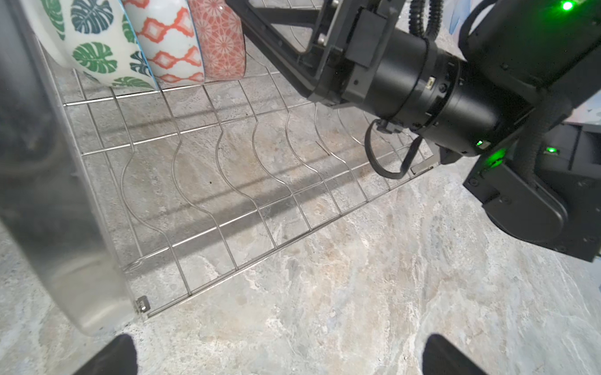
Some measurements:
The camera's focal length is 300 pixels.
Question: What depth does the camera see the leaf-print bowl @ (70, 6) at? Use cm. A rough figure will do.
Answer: About 16 cm.

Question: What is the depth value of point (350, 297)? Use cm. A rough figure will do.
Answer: I'd say 32 cm.

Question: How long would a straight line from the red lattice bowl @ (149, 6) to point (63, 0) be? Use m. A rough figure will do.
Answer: That's roughly 0.05 m.

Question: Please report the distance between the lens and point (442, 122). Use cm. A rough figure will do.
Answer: Approximately 21 cm.

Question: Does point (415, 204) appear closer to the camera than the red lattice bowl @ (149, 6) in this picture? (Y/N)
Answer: N.

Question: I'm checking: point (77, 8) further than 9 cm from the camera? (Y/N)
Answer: Y.

